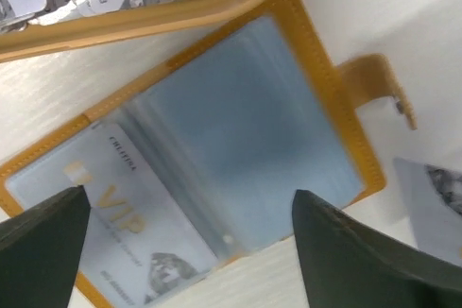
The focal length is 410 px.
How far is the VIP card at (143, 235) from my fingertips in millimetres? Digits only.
56

